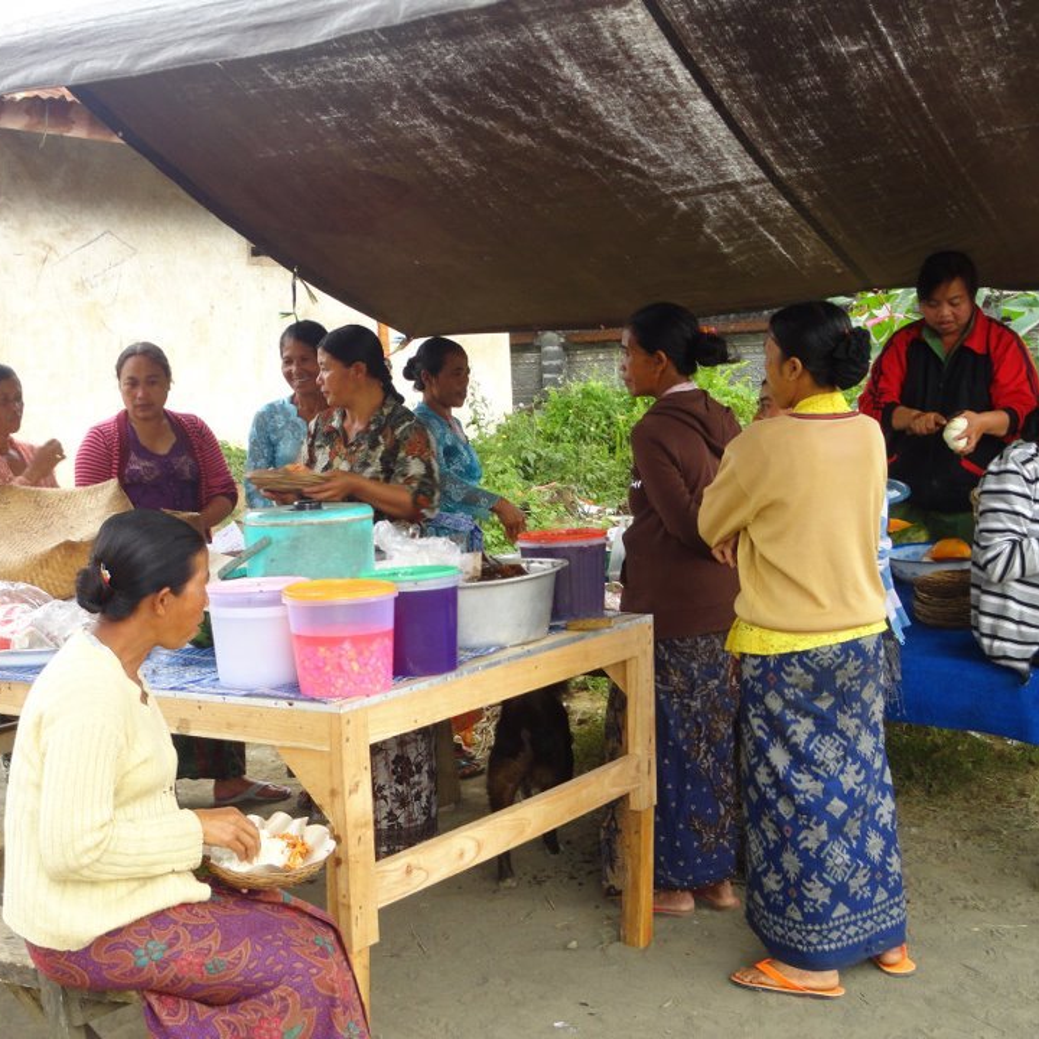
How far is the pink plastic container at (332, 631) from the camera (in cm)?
248.8
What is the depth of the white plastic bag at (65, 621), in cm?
311.5
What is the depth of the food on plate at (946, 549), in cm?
429.3
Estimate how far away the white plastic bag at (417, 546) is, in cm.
302.5
